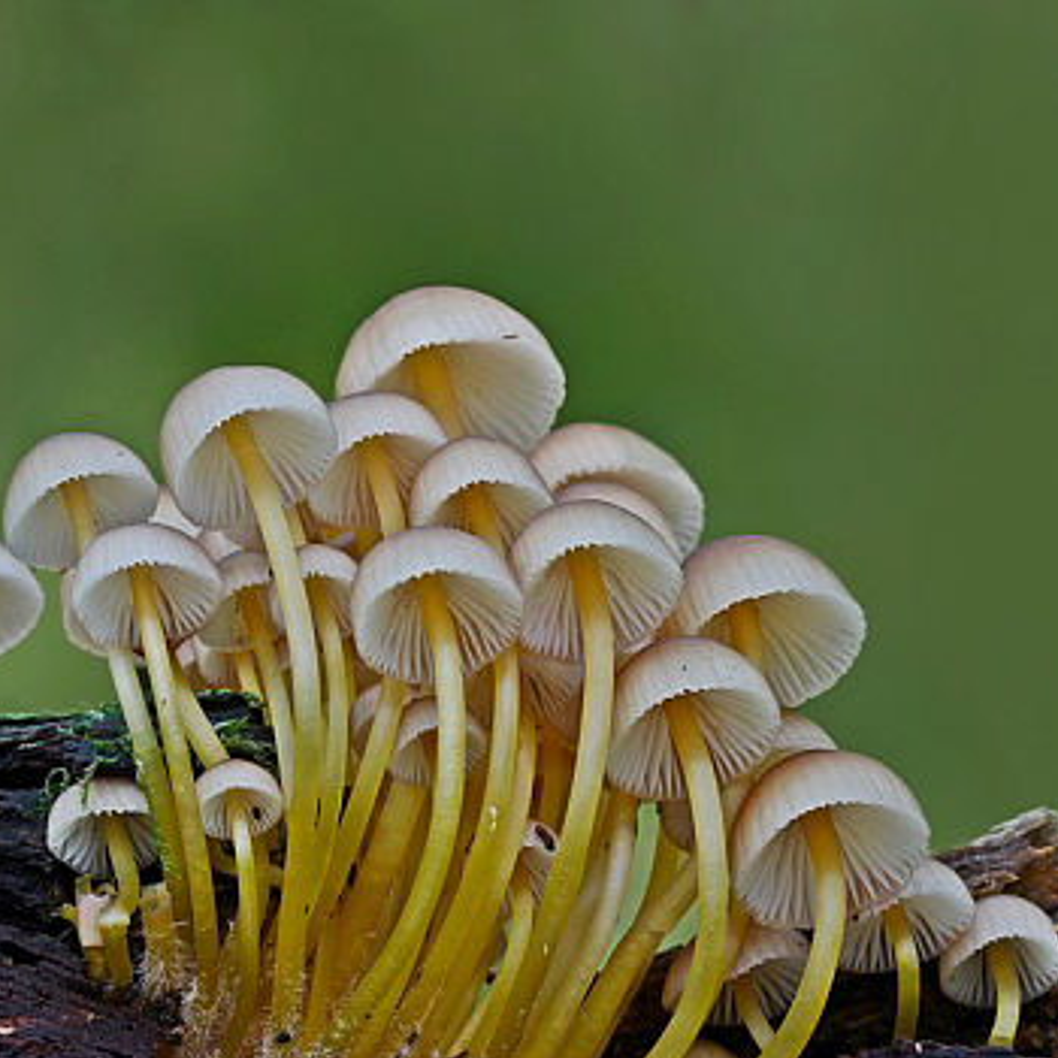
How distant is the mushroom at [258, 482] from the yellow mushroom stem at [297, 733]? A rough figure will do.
Approx. 1 in

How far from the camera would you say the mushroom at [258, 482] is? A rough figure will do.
Approx. 9 in

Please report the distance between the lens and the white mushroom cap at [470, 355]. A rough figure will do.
Approx. 9 in

